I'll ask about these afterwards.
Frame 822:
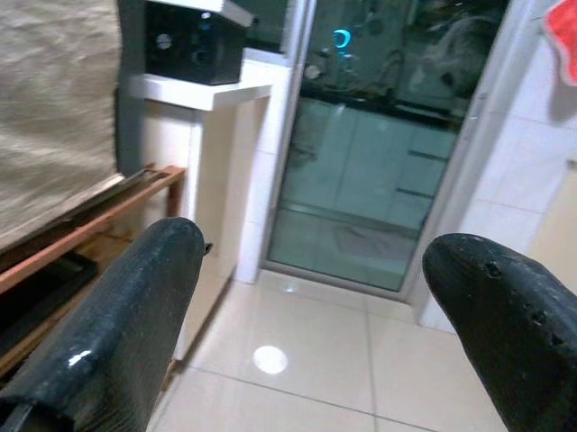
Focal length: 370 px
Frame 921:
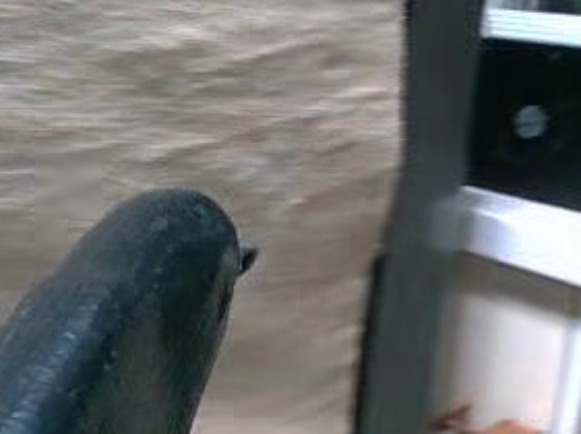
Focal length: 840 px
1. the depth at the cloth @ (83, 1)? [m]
0.316 m
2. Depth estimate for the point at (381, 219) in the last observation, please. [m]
0.453 m
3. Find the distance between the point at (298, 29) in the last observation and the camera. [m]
0.387 m
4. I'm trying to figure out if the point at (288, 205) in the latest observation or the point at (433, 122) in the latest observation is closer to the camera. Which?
The point at (288, 205) in the latest observation
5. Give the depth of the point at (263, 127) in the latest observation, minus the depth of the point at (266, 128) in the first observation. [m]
-0.775 m
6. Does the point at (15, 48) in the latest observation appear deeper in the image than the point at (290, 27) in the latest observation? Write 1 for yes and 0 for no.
0
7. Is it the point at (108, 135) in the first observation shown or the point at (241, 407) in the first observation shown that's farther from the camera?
The point at (241, 407) in the first observation shown
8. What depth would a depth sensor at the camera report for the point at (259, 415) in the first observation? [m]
0.927 m
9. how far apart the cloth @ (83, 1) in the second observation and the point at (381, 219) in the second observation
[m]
0.200 m
